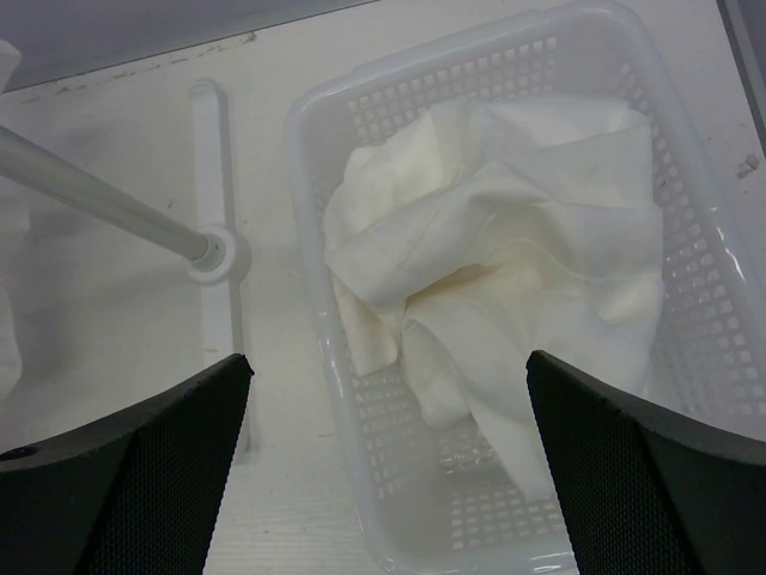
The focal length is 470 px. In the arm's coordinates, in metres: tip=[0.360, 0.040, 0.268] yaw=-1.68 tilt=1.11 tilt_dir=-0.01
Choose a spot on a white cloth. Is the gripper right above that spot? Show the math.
White cloth: at (493, 236)
Where the gripper would land: (439, 376)
Offset right in the picture ~ 0.038 m
Offset up in the picture ~ 0.084 m
Picture right, in the arm's axes = (cos(yaw), sin(yaw)) = (cos(-1.68), sin(-1.68)) = (-0.109, -0.994)
Picture up, in the arm's axes = (-sin(yaw), cos(yaw)) = (0.994, -0.109)
Move = offset right * picture right + offset up * picture up = 0.038 * (-0.109, -0.994) + 0.084 * (0.994, -0.109) = (0.079, -0.047) m
Target = tip + move = (0.360, 0.040) + (0.079, -0.047) = (0.439, -0.007) m
Distance to move = sqrt(0.079**2 + (-0.047)**2) = 0.092 m
Lined up (within 0.02 m)? 0.092 >= 0.02, so no
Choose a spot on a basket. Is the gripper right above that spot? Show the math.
Basket: at (439, 508)
Where the gripper would land: (439, 376)
Offset right in the picture ~ -0.007 m
Offset up in the picture ~ -0.091 m
Picture right, in the arm's axes = (cos(yaw), sin(yaw)) = (cos(-1.68), sin(-1.68)) = (-0.109, -0.994)
Picture up, in the arm's axes = (-sin(yaw), cos(yaw)) = (0.994, -0.109)
Move = offset right * picture right + offset up * picture up = -0.007 * (-0.109, -0.994) + (-0.091) * (0.994, -0.109) = (-0.090, 0.017) m
Target = tip + move = (0.360, 0.040) + (-0.090, 0.017) = (0.270, 0.057) m
Distance to move = sqrt((-0.090)**2 + 0.017**2) = 0.092 m
Lined up (within 0.02 m)? 0.092 >= 0.02, so no
